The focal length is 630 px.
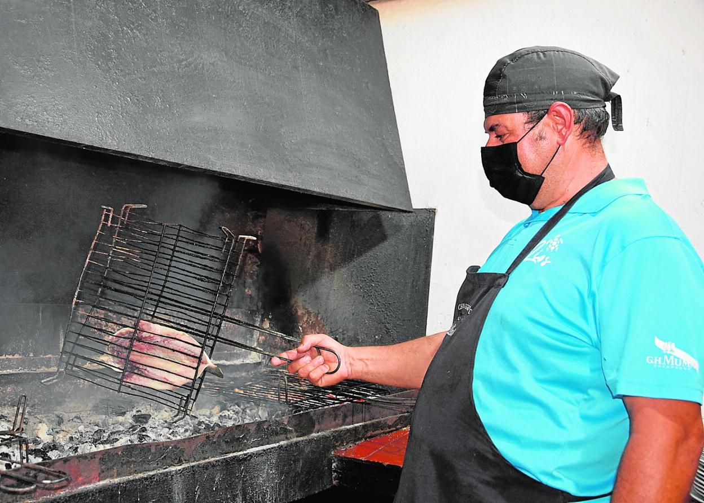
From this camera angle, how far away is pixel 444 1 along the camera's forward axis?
3748 mm

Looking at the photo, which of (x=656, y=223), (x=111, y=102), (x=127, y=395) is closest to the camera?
(x=656, y=223)

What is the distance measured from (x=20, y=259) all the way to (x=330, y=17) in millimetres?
1890

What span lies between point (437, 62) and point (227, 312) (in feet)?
6.40

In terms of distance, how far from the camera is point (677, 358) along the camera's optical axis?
1.24m

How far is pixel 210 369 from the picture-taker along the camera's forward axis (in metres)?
2.64

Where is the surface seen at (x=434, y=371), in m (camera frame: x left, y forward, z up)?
(-0.22, 1.67, -0.32)

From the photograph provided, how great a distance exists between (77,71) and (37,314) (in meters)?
1.44

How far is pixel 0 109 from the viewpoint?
70.0 inches

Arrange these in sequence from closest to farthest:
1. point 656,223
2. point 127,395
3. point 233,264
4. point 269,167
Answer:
point 656,223 < point 269,167 < point 127,395 < point 233,264

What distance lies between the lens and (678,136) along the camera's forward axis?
2.96 m

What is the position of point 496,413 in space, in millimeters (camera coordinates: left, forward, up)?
(-341, 1482, -381)

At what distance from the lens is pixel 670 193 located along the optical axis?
295 centimetres

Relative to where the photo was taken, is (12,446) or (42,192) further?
(42,192)

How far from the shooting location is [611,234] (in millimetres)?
1371

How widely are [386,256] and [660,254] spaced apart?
7.98ft

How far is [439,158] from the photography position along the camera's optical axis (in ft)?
12.1

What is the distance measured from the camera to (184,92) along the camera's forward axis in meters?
2.34

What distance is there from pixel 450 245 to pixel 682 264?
2.30 m

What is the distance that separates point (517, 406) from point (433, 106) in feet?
8.53

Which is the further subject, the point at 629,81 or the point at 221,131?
the point at 629,81

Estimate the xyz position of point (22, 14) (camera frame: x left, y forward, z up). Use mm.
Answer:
(994, 1898, 715)

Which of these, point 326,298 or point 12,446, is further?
point 326,298
